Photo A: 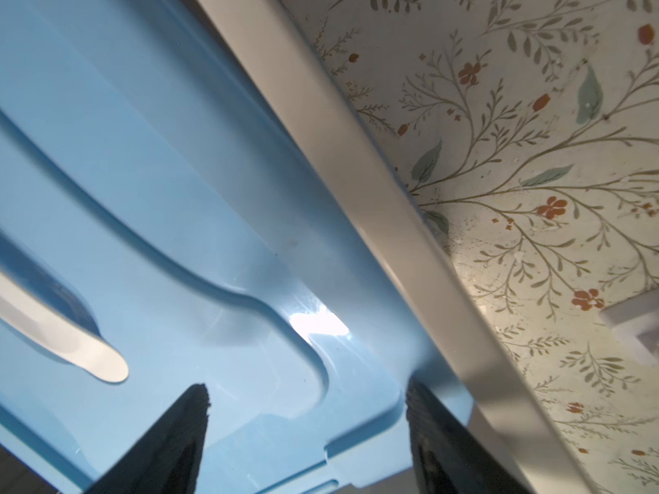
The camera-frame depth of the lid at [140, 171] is 77 millimetres.
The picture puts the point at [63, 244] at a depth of 90 millimetres.
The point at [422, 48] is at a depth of 193 millimetres.
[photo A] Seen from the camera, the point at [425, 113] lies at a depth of 208 millimetres.
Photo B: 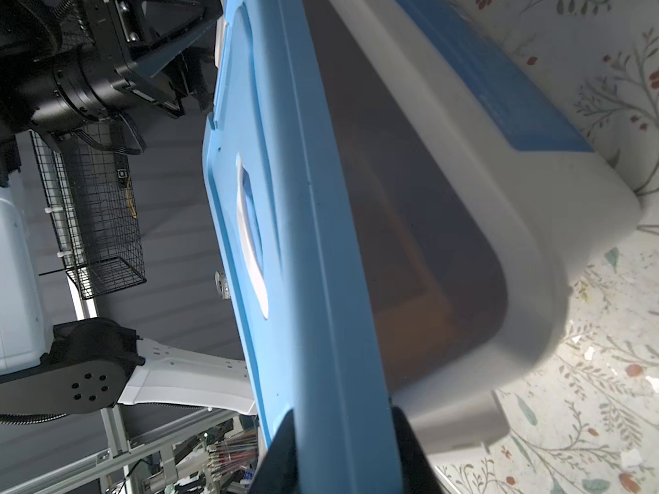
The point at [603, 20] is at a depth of 192 millimetres.
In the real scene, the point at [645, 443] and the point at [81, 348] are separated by 500 millimetres, point to point.
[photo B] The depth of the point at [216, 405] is 476 millimetres.
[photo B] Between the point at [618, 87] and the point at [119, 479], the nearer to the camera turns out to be the point at [618, 87].
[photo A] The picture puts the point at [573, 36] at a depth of 174 millimetres.
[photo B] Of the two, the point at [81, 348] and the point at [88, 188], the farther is the point at [88, 188].
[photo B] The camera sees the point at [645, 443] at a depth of 211 millimetres.
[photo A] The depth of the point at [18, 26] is 61 millimetres.
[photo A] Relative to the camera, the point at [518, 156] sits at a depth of 204 millimetres.
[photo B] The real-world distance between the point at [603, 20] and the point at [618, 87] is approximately 41 millimetres.
